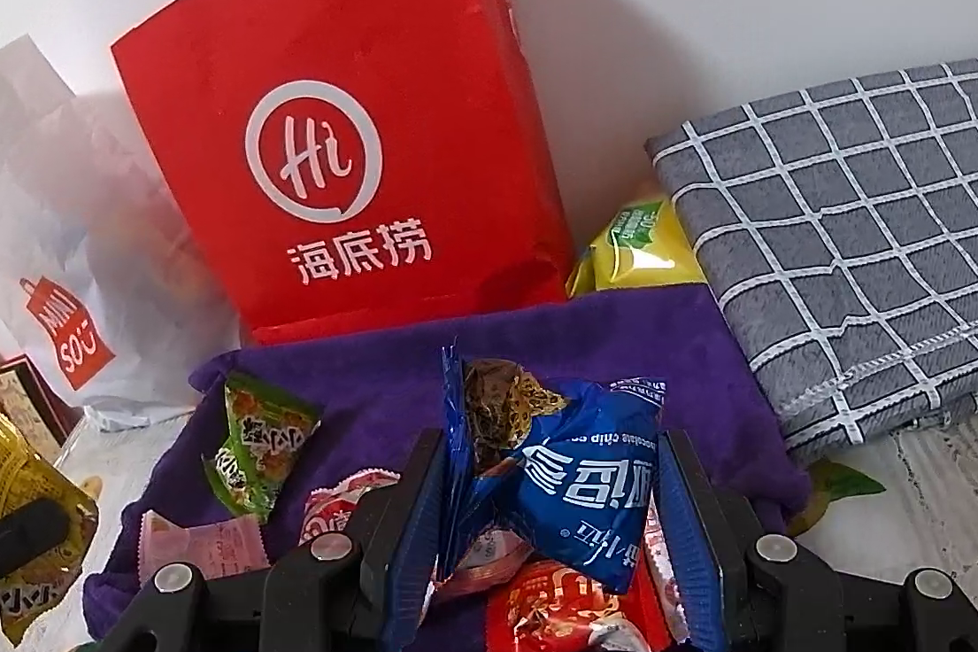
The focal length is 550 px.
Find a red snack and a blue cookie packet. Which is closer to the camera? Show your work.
Red snack: pixel (550, 615), depth ≈ 16.9 cm
Blue cookie packet: pixel (570, 486), depth ≈ 10.3 cm
Compare the depths: 10.3 < 16.9
Closer to the camera: blue cookie packet
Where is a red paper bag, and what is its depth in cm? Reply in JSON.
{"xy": [334, 103], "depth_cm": 24.7}
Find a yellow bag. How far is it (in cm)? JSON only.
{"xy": [643, 247], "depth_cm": 31.5}
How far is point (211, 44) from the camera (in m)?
0.22
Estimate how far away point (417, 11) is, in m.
0.22
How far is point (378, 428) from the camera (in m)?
0.30
